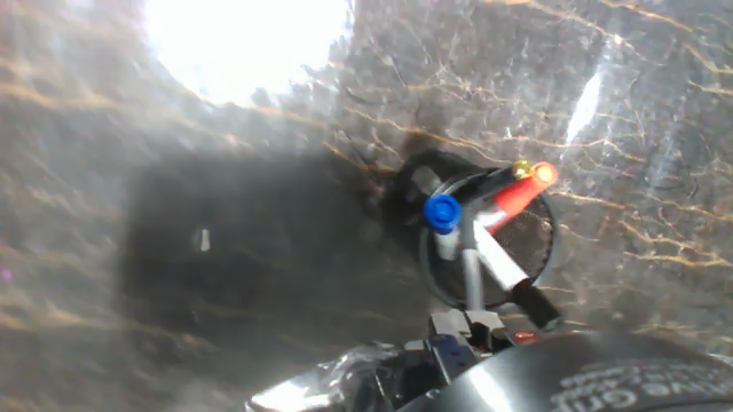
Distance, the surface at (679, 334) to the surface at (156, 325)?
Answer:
approx. 0.453 m
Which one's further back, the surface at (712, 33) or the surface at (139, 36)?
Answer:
the surface at (712, 33)
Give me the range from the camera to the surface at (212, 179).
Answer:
approx. 0.357 m
